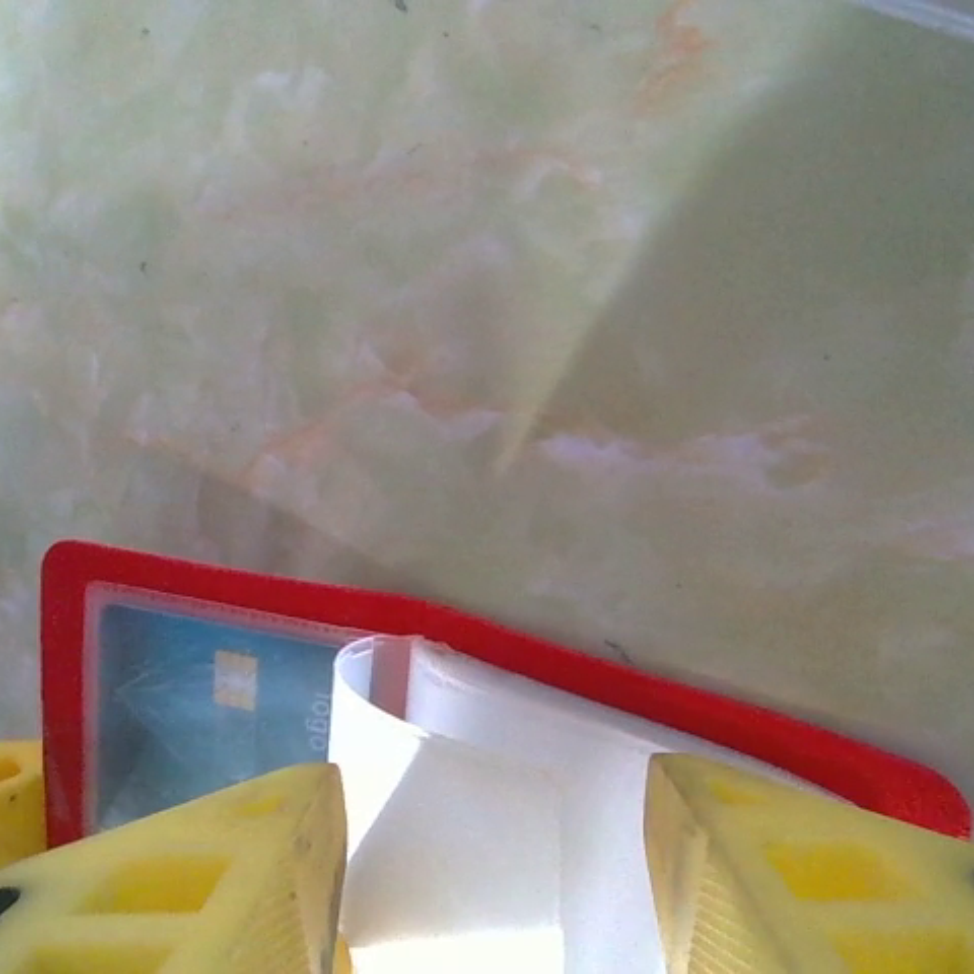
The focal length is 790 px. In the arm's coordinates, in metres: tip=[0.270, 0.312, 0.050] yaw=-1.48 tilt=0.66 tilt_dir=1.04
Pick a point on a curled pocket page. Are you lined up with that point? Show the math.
Curled pocket page: at (435, 711)
Spot straight below the gripper: (596, 720)
Offset right in the picture ≈ -0.028 m
Offset up in the picture ≈ -0.002 m
Picture right, in the arm's axes = (cos(yaw), sin(yaw)) = (cos(-1.48), sin(-1.48)) = (0.091, -0.996)
Picture up, in the arm's axes = (-sin(yaw), cos(yaw)) = (0.996, 0.091)
Move = offset right × picture right + offset up × picture up = -0.028 × (0.091, -0.996) + (-0.002) × (0.996, 0.091) = (-0.005, 0.028) m
New position = tip + move = (0.270, 0.312) + (-0.005, 0.028) = (0.265, 0.340) m
Distance to move = √((-0.005)² + 0.028²) = 0.028 m
Lined up (within 0.02 m)? 0.028 ≥ 0.02, so no
